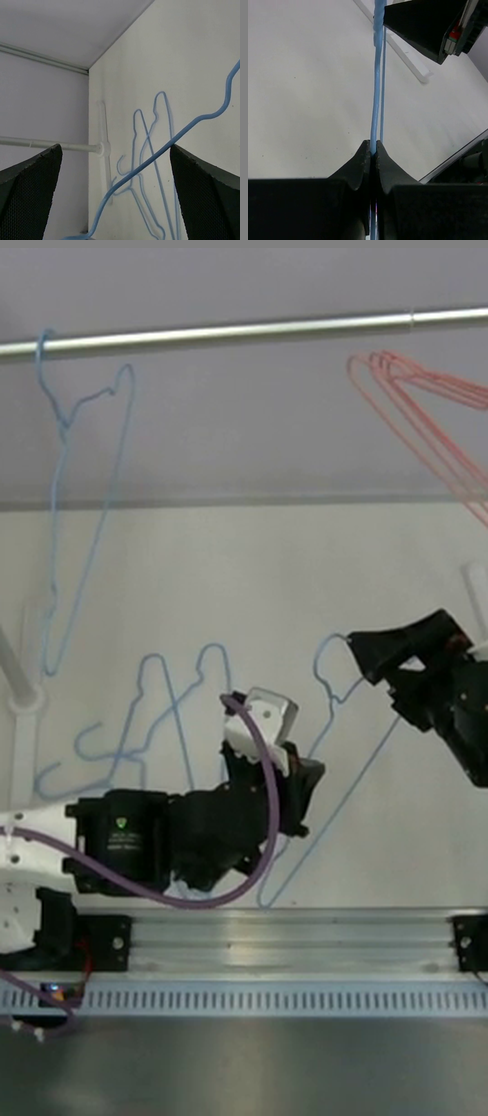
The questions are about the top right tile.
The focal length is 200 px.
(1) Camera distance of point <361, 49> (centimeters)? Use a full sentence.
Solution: The z-distance from the camera to point <361, 49> is 49.0 centimeters.
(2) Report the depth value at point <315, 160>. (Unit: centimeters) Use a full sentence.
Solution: The distance from the camera to point <315, 160> is 36.2 centimeters.
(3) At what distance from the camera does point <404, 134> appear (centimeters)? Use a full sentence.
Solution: Relative to the camera, point <404, 134> sits at a depth of 43.7 centimeters.
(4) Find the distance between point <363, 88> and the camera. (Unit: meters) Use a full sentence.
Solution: Along the camera's viewing axis, point <363, 88> is 0.450 meters out.
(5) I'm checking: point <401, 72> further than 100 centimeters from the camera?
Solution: No
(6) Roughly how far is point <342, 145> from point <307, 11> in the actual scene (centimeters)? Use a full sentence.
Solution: Between point <342, 145> and point <307, 11>, the distance is 34.9 centimeters.
